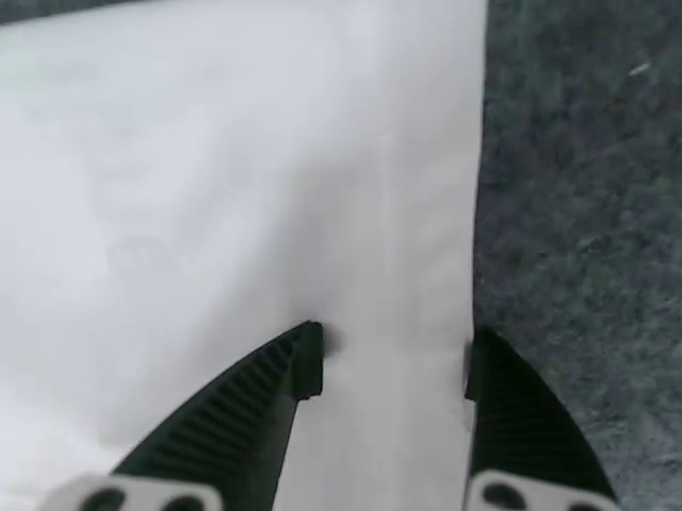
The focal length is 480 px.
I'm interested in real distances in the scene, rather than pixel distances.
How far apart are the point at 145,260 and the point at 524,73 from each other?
0.10 m

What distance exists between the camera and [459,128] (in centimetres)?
10.2

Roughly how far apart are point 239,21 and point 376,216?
0.05 metres

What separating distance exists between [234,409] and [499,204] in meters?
0.07

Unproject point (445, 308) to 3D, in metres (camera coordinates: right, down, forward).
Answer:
(0.024, 0.013, 0.122)

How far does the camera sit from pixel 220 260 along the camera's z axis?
127 millimetres

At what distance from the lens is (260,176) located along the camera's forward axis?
11.5 centimetres

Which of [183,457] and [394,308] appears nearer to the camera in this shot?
[183,457]

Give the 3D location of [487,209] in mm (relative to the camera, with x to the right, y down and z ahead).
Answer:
(30, -10, 107)

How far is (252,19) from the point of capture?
9.6 cm

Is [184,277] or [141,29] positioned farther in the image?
[184,277]

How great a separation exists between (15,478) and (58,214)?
0.304ft

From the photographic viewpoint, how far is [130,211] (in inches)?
4.84

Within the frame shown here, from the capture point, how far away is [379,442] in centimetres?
14.2

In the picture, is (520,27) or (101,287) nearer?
(520,27)

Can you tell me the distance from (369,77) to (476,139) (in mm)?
26

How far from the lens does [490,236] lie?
0.11 metres

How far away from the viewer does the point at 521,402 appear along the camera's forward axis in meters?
0.09

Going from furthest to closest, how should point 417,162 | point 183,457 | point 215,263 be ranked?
point 215,263 > point 417,162 > point 183,457

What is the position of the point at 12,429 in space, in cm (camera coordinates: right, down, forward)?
(-10.3, 5.3, 14.6)

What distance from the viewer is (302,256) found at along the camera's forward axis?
0.12 m

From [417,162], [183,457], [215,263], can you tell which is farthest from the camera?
[215,263]
